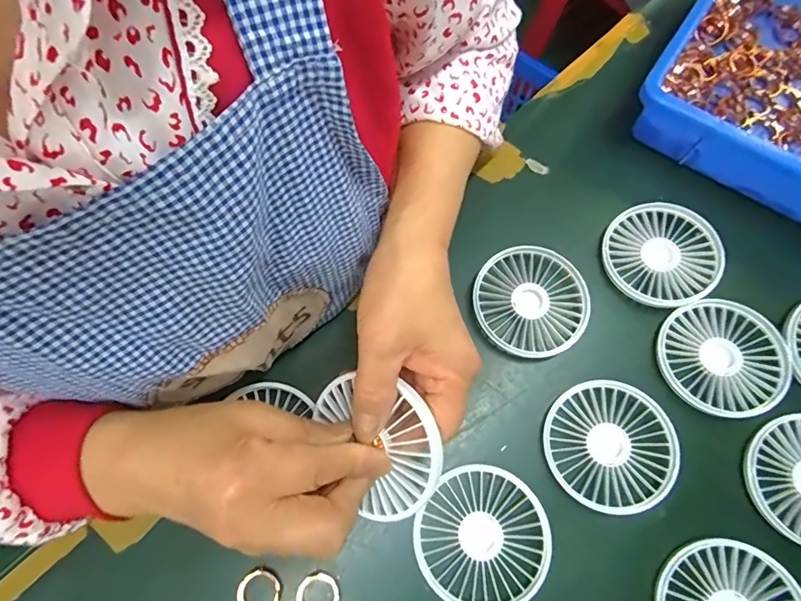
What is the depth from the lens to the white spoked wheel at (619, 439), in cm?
33.4
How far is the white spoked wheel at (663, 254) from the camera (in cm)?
38.4
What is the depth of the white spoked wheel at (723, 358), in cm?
35.4
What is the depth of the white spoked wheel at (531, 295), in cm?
37.2
